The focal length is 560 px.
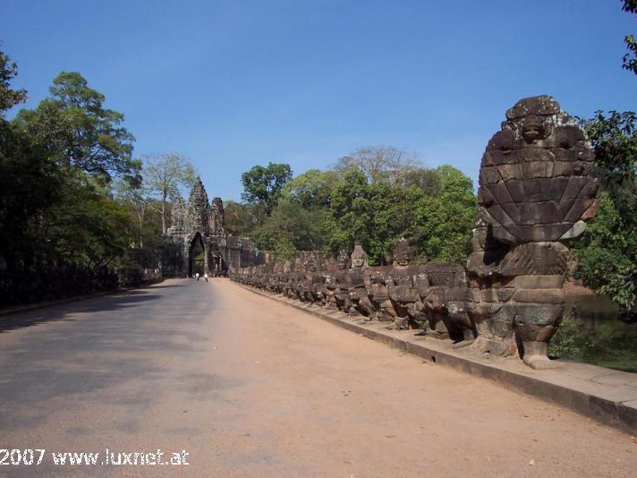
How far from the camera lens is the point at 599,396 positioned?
4.53m

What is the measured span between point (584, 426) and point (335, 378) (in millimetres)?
2814

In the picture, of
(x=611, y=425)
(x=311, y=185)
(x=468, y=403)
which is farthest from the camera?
(x=311, y=185)

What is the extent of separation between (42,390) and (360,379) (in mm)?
3368

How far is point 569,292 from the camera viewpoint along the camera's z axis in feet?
127

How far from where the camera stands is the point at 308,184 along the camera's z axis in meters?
71.3

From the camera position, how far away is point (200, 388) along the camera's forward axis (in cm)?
583

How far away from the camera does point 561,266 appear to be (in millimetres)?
6054

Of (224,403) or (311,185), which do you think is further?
(311,185)

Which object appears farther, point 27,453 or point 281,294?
point 281,294

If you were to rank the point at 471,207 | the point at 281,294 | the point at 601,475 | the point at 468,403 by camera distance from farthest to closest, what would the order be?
the point at 471,207 > the point at 281,294 > the point at 468,403 > the point at 601,475

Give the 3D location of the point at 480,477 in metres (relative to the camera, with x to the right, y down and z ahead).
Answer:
(0.98, 1.43, 3.40)

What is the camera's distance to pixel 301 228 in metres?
60.3

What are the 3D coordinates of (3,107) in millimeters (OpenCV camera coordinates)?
(-10822, -4497, 19127)

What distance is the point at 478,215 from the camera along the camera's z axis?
23.9 feet

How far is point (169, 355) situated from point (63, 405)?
3.09m

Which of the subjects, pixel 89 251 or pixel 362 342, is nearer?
pixel 362 342

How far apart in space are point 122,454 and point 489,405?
3.15 m

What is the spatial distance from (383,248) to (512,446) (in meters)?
35.9

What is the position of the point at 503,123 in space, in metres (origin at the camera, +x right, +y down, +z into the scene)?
(2.17, -1.35, 6.63)

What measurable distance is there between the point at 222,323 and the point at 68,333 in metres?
3.51

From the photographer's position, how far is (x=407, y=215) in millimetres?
39250

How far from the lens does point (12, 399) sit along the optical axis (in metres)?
5.24
